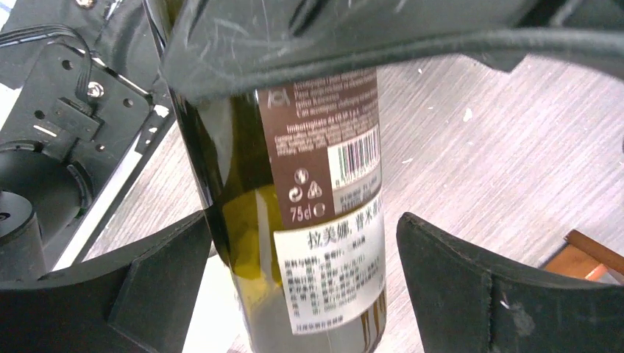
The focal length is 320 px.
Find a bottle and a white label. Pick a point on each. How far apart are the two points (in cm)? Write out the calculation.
Bottle: at (282, 141), depth ≈ 8.7 cm
White label: at (330, 253), depth ≈ 10.0 cm
Gap across the image ≈ 3.6 cm
Depth gap = 10.0 - 8.7 = 1.3 cm
Straight-line distance = sqrt(gap across the image^2 + depth gap^2) = sqrt(3.6^2 + 1.3^2) = 3.8 cm
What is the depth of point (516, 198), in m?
0.325
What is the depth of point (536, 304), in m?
0.059
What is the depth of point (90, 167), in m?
0.232
